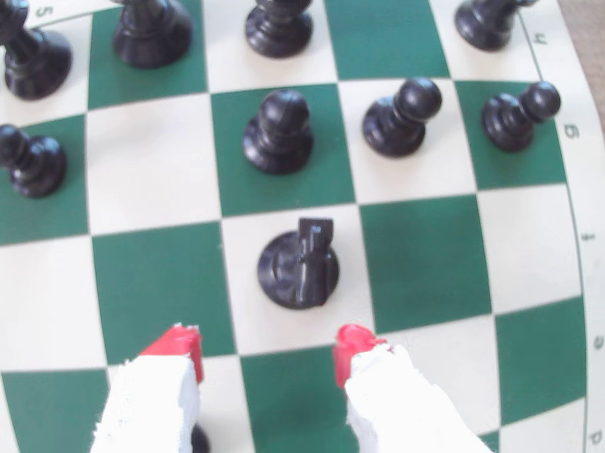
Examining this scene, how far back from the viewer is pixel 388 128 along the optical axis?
13.9 centimetres

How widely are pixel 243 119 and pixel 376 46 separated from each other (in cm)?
4.8

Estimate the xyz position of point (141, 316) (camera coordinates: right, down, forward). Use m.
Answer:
(-0.043, 0.024, 0.133)

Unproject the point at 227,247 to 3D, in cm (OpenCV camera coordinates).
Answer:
(-2.0, 0.6, 13.7)

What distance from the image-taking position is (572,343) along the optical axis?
5.66 inches

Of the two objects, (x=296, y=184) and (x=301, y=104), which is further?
(x=296, y=184)

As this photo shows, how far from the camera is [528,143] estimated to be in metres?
0.148

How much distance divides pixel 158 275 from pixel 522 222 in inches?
4.26

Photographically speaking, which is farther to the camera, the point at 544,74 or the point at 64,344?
the point at 544,74

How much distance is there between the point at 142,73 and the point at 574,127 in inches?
5.68

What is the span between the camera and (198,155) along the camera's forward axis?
140 mm

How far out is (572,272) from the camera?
0.147 meters

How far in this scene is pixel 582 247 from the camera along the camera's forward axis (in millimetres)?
149

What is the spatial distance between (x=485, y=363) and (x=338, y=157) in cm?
7.4

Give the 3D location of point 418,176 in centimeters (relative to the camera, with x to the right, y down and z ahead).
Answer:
(3.3, -1.4, 14.6)

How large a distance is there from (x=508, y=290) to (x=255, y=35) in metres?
0.106

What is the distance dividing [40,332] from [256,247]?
2.65 inches

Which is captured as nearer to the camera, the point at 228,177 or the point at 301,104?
the point at 301,104

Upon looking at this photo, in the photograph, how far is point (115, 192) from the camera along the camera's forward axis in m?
0.136

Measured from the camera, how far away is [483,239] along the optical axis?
14.5 centimetres

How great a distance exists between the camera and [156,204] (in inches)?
5.40
